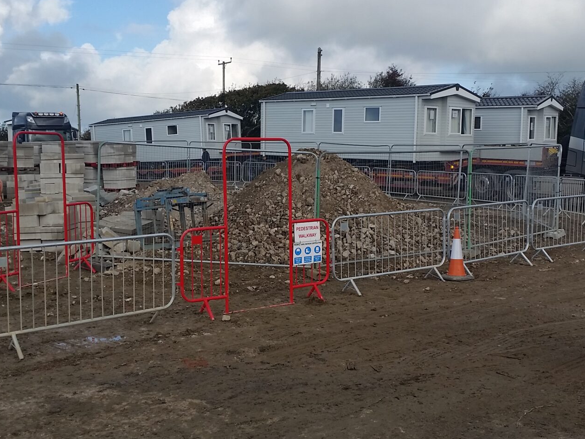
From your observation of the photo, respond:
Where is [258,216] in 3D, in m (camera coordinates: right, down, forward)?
(-0.70, -0.05, 13.10)

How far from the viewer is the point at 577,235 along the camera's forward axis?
13.4 m

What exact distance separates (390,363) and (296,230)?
105 inches

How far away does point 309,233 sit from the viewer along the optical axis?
8851 mm

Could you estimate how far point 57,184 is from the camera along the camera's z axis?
38.8ft

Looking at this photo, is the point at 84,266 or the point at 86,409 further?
the point at 84,266

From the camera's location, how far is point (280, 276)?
1083 cm

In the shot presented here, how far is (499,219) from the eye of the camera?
41.4 feet

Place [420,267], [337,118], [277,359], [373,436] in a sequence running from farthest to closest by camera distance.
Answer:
[337,118] → [420,267] → [277,359] → [373,436]

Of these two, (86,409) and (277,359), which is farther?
(277,359)

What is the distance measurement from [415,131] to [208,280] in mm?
18607

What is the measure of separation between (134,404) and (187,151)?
18.1 metres

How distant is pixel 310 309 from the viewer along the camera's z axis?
8814 millimetres

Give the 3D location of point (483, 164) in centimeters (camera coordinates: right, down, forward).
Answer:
(600, -171, 1994)

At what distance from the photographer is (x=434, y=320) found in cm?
822

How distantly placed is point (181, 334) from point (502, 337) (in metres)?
3.81

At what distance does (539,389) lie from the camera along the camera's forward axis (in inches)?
233

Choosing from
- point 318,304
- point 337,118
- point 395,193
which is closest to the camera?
point 318,304

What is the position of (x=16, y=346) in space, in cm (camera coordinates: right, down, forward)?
(-296, 136, 691)

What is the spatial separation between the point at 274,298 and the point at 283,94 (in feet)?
79.0

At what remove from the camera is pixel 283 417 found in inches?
209

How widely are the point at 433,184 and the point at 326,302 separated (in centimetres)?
1061

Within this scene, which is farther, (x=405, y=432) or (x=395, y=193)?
(x=395, y=193)
